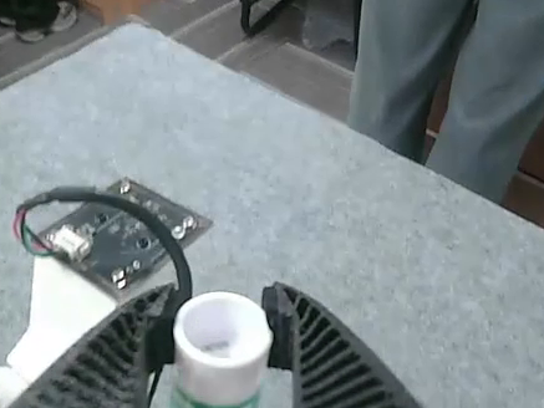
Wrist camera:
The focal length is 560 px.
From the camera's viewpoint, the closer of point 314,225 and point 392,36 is point 314,225.
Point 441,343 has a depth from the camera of 44 centimeters.
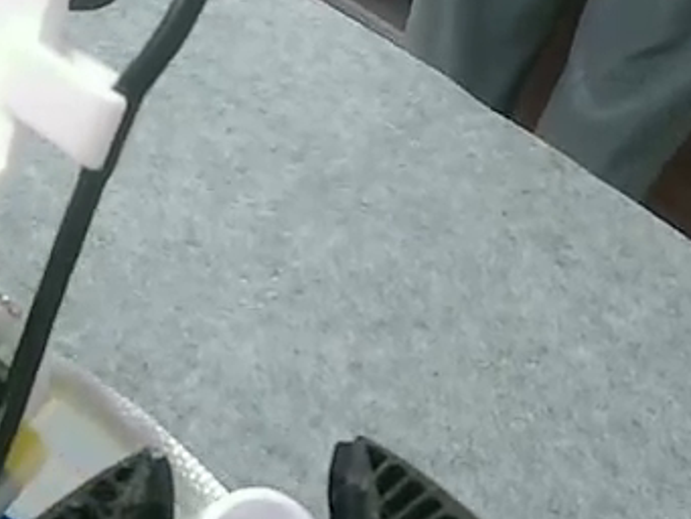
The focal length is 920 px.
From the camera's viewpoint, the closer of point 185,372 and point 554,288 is point 185,372.
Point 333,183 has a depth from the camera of 50 centimeters.
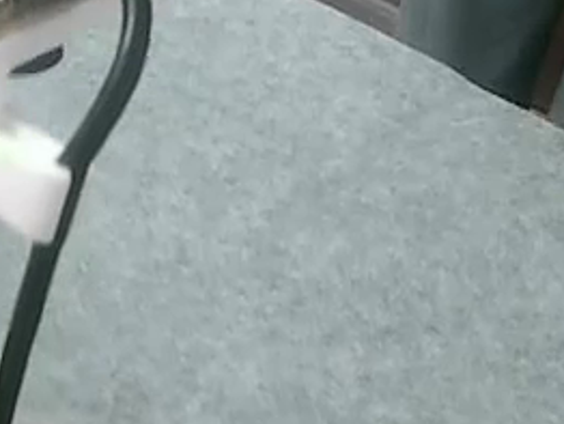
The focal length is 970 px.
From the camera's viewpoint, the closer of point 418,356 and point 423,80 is point 418,356.
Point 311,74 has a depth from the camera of 56 centimeters.
